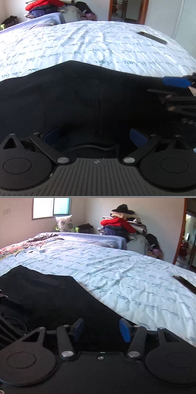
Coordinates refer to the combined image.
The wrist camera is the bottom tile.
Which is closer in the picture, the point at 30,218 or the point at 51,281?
the point at 51,281

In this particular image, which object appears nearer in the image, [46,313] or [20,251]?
[46,313]

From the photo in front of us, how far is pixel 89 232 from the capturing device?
2739mm

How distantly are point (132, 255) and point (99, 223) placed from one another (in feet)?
8.582

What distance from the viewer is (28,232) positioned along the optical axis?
1708mm

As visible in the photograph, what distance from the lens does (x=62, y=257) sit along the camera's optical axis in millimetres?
527

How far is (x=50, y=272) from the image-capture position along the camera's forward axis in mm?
375

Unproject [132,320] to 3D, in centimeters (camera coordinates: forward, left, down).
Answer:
(22.2, -7.1, 5.0)

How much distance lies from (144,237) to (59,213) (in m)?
2.109

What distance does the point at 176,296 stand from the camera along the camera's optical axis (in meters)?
0.292

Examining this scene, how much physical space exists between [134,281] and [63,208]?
9.712ft

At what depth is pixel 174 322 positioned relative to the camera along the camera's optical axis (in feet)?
0.682

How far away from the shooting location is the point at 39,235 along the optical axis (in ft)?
4.085

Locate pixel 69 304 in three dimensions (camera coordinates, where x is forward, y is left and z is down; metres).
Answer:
(0.236, 0.061, 0.017)

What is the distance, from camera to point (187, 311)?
23.2 cm

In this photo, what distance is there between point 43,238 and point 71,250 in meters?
0.882

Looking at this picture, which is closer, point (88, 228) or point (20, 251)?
point (20, 251)
